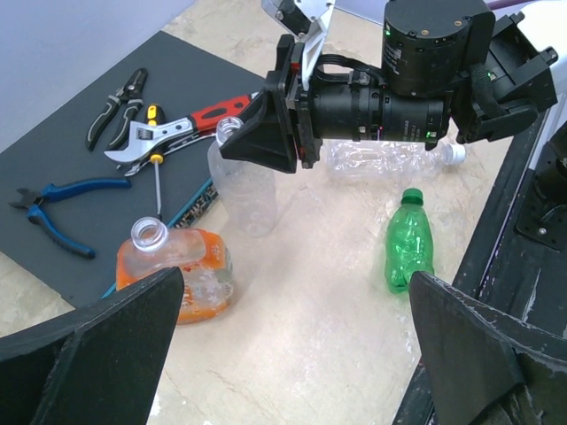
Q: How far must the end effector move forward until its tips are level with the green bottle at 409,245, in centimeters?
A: The fingertips would draw even with the green bottle at 409,245 after a forward move of 22.3 centimeters.
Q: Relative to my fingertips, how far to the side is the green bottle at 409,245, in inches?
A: Measured left/right from the fingertips, the green bottle at 409,245 sits 5.2 inches right.
